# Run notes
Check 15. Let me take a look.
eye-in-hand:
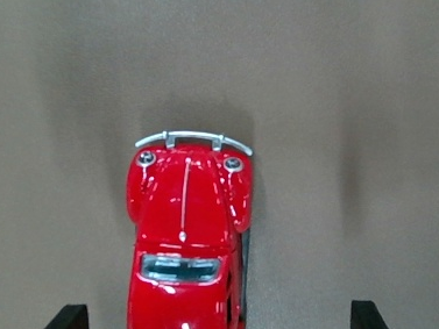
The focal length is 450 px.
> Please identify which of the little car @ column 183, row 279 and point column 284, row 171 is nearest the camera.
Looks like the little car @ column 183, row 279.
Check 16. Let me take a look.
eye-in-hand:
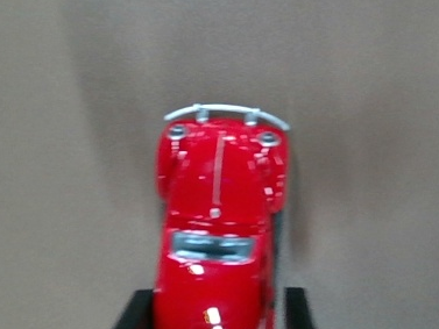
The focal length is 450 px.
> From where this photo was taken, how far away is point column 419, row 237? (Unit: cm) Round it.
Around 17 centimeters.
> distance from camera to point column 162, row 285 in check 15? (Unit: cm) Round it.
Roughly 15 centimeters.
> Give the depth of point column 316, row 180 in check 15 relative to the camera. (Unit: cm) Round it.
Approximately 18 centimeters.
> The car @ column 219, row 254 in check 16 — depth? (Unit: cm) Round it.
About 14 centimeters from the camera.
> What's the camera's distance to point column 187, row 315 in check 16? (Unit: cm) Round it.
The camera is 14 centimeters from point column 187, row 315 in check 16.
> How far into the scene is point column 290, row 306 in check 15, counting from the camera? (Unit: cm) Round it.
Looks like 19 centimeters.
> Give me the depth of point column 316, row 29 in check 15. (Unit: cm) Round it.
Approximately 16 centimeters.
